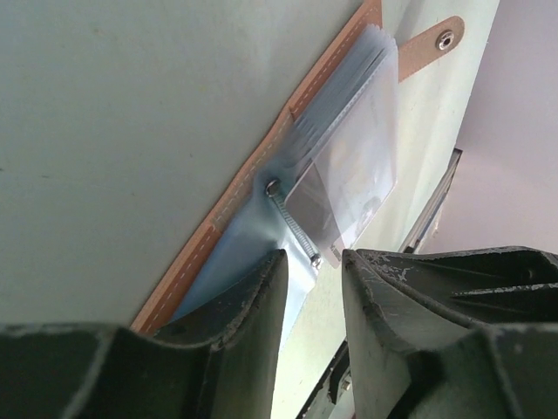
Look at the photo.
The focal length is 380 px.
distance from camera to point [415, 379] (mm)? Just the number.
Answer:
48
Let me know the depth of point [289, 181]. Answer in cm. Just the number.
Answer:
13.0
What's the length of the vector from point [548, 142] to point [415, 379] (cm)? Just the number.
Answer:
57.8
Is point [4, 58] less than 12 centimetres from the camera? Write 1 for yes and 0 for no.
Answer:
1
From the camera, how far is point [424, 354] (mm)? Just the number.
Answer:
42
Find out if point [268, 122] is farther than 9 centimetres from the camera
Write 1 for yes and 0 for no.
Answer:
1
